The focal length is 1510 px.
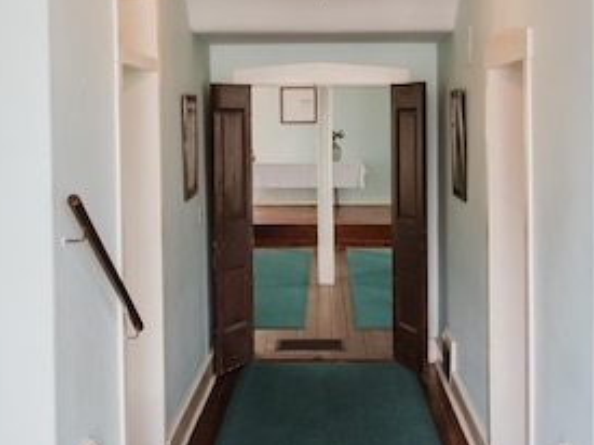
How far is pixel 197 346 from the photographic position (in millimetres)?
9004

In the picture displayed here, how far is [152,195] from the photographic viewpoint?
6872mm

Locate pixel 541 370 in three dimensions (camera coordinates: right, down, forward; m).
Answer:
(0.89, 0.54, 5.50)

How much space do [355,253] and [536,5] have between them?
11.3 meters

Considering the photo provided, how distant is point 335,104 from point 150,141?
12735 mm

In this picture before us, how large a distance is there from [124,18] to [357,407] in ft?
10.3

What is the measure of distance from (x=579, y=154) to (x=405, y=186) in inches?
222

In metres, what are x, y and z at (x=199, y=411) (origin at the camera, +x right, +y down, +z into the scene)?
(-0.56, 1.09, 8.63)

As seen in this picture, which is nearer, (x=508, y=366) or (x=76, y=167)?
(x=76, y=167)

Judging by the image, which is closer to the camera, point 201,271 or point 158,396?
point 158,396

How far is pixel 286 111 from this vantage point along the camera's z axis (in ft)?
64.2

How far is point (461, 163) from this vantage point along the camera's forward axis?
8.27 metres

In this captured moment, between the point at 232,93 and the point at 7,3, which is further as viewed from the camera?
the point at 232,93

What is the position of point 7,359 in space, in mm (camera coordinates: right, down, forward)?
(-861, 407, 4462)

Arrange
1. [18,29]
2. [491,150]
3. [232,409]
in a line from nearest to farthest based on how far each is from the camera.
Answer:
1. [18,29]
2. [491,150]
3. [232,409]

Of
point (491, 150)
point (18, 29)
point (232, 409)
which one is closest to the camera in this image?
point (18, 29)

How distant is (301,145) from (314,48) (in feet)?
30.1

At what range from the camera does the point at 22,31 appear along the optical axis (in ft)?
14.5

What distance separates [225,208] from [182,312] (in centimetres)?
191

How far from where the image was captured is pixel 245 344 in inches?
407

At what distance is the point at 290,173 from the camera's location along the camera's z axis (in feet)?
62.9

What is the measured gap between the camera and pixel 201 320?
9356 mm

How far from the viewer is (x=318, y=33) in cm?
902
